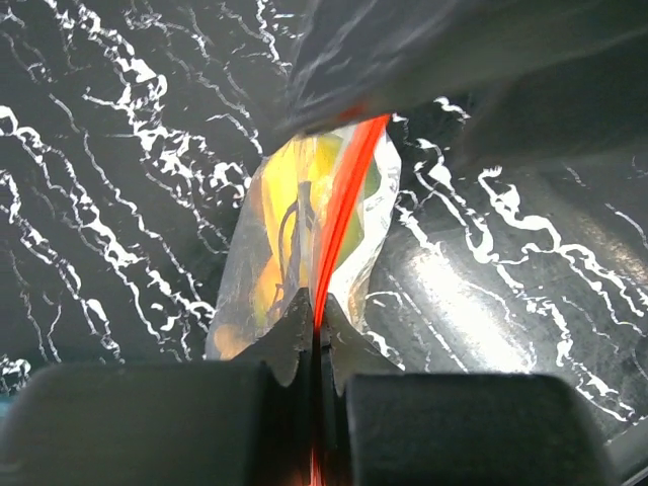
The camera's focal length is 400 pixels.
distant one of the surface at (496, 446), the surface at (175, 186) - the surface at (175, 186)
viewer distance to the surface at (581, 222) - 12.7 inches
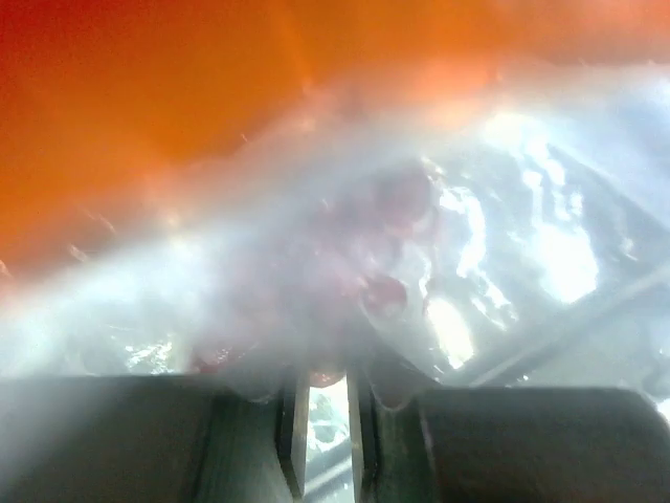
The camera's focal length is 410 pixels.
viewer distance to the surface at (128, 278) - 8.5 inches
